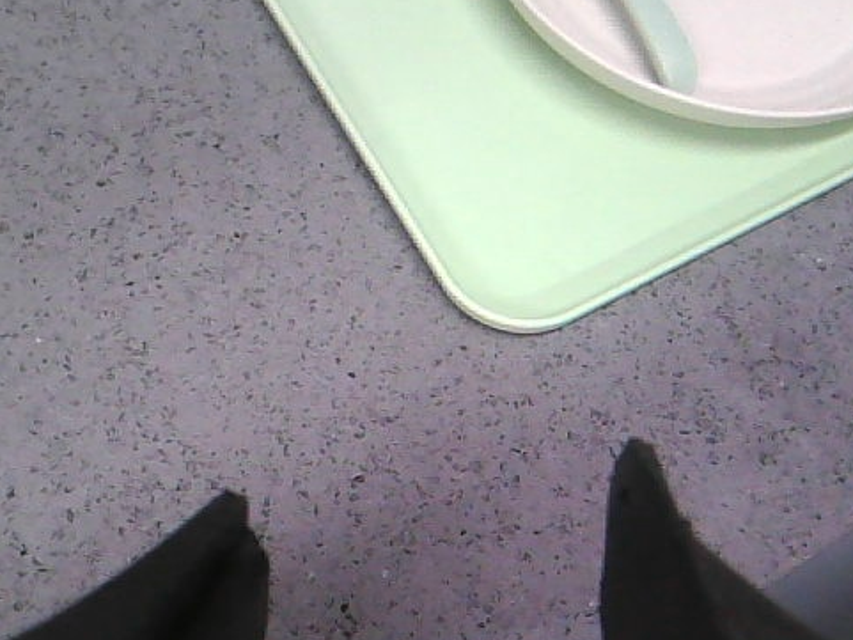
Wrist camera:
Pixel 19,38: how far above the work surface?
Its height is 0 millimeters.
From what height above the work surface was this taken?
It's 284 millimeters up.
